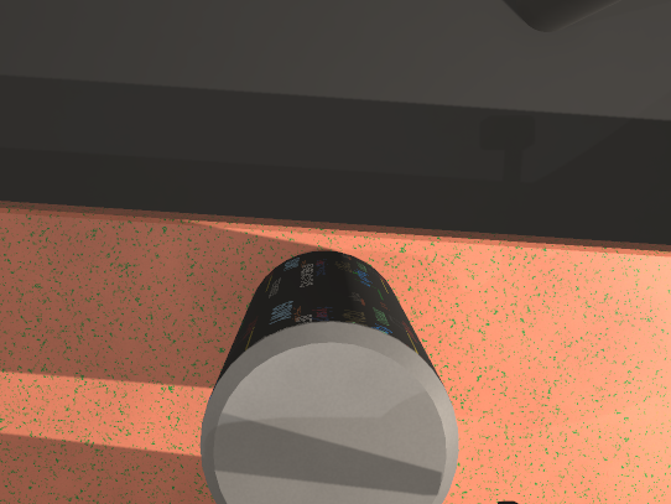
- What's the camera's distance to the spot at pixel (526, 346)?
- 288 mm
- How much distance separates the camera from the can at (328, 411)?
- 161 mm
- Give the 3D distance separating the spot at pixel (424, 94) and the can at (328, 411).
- 779 mm
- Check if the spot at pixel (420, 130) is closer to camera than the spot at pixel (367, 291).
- Nope
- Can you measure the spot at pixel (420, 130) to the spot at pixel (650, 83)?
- 317 mm
